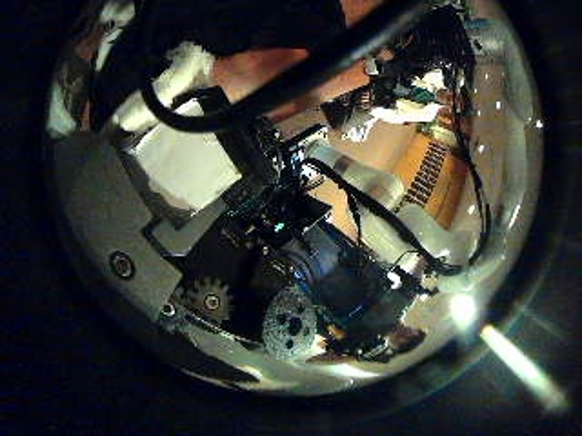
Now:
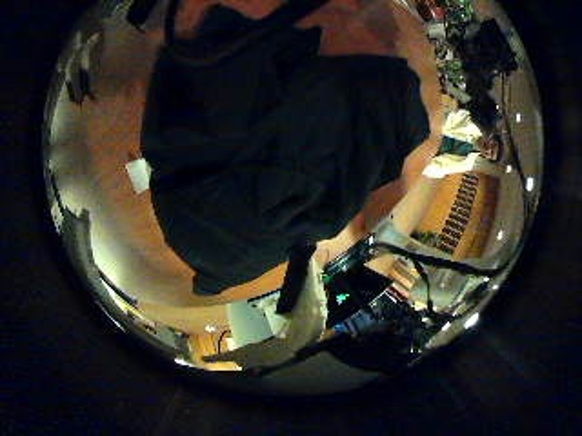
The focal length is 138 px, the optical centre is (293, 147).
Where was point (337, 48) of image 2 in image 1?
out of view
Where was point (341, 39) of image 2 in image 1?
out of view
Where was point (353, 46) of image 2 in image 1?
out of view
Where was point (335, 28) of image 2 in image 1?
out of view
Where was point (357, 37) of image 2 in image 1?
out of view
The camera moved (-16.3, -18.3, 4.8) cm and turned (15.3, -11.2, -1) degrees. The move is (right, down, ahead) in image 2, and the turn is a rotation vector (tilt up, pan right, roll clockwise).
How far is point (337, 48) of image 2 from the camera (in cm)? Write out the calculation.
In image 1: out of view, so can't triangulate
Estimated depth ≈ 16.9 cm
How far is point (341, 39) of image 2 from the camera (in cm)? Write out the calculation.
In image 1: out of view, so can't triangulate
Estimated depth ≈ 17.0 cm
